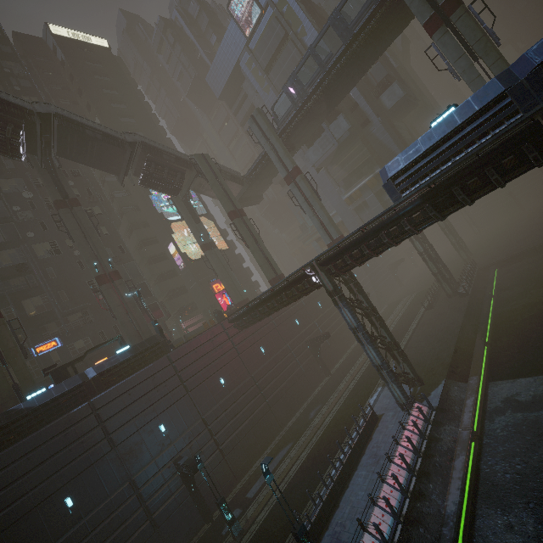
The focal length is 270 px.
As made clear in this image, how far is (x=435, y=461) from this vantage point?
14.4 m

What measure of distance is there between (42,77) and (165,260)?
35.2 m

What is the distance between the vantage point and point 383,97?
120 feet

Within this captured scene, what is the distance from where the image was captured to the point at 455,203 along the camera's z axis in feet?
42.9

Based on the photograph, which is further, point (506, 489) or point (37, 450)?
point (37, 450)

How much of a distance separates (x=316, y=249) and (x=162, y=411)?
38249 mm

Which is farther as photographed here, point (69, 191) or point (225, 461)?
point (69, 191)

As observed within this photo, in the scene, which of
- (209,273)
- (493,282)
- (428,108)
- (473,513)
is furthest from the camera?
(428,108)

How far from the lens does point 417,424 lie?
1609cm

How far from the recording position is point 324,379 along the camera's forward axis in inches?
1262

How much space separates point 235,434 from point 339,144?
118 feet

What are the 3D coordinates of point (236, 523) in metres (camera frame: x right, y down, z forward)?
(-2.16, 15.47, 16.64)

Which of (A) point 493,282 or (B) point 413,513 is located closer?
(B) point 413,513

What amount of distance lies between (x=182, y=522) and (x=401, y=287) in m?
48.8

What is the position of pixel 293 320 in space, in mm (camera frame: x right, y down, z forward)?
(2782, 6036, 33594)

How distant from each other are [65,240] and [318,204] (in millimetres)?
30336

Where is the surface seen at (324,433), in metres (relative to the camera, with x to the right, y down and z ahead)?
(4.24, 12.94, 21.73)

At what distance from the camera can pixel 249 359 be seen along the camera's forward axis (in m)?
27.7

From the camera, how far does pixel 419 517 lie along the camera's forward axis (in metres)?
12.1

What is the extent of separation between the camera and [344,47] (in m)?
24.5

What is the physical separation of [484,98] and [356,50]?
62.5ft

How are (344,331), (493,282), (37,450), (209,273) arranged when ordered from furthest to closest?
1. (209,273)
2. (344,331)
3. (493,282)
4. (37,450)

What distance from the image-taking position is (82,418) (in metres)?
18.3
